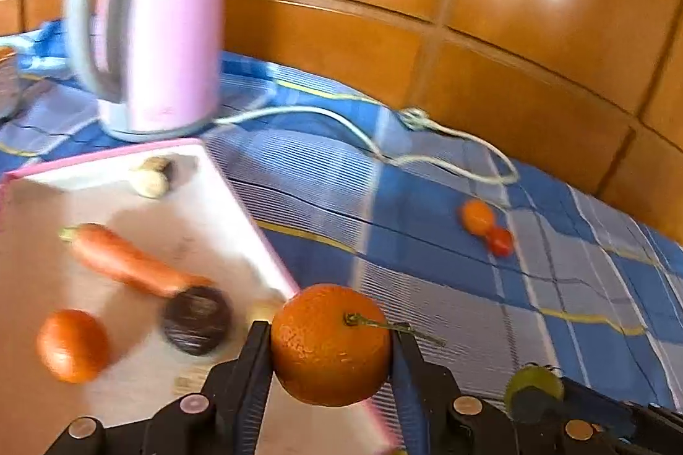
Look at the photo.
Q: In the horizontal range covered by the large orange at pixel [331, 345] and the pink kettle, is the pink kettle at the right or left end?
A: left
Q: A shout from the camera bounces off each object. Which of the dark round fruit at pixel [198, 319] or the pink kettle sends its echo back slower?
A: the pink kettle
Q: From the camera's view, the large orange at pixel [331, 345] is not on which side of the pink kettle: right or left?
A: left
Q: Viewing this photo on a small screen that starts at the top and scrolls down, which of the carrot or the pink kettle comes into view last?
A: the carrot
